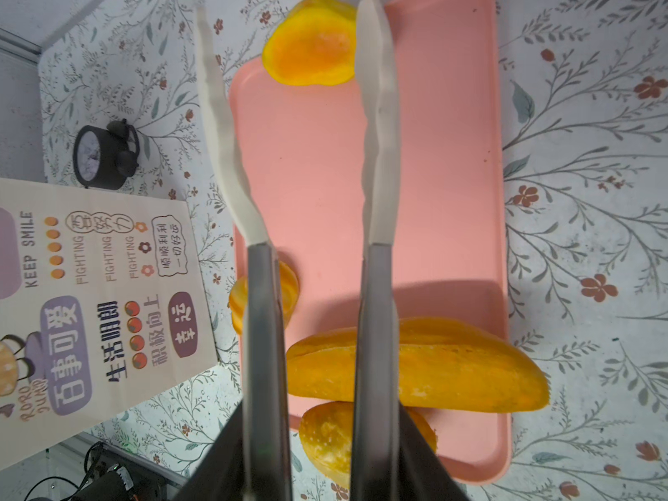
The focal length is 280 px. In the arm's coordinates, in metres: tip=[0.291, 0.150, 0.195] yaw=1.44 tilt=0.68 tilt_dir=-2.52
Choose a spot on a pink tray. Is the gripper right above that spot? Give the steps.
Pink tray: pixel (299, 126)
Spot straight below the gripper: (318, 403)
Gap right in the picture ≈ -0.114 m
Gap up in the picture ≈ 0.169 m
Picture right, in the arm's axes = (cos(yaw), sin(yaw)) = (cos(1.44), sin(1.44)) = (0.130, 0.991)
Picture up, in the arm's axes = (-sin(yaw), cos(yaw)) = (-0.991, 0.130)
Move = gap right × picture right + gap up × picture up = -0.114 × (0.130, 0.991) + 0.169 × (-0.991, 0.130) = (-0.182, -0.091) m
Goal = tip + move = (0.291, 0.150) + (-0.182, -0.091) = (0.109, 0.059) m
Length of the move = √((-0.182)² + (-0.091)²) = 0.203 m
Lined up (within 0.02 m)? 0.203 ≥ 0.02, so no
